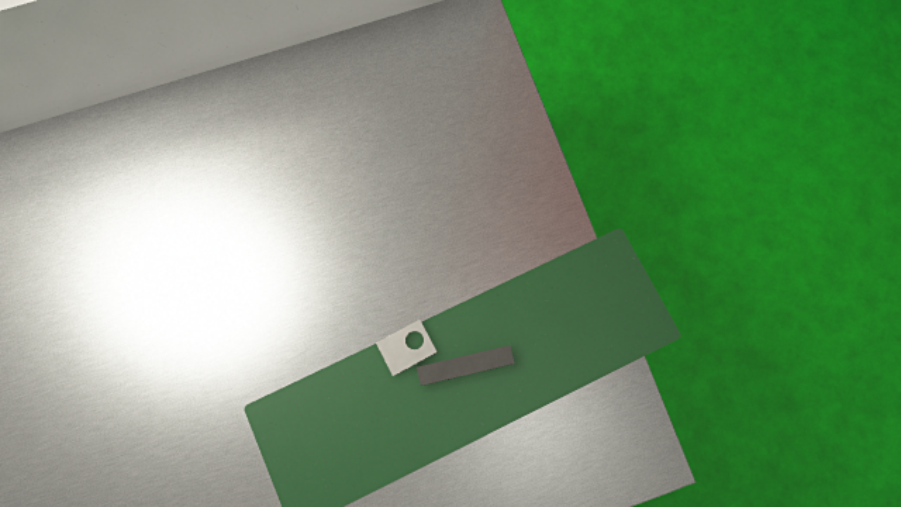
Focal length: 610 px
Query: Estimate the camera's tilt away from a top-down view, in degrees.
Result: 13
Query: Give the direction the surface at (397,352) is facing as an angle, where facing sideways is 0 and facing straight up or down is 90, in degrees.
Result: 90
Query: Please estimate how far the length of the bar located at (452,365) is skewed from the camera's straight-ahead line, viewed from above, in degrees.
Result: 76
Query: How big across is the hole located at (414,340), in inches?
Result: 1.2
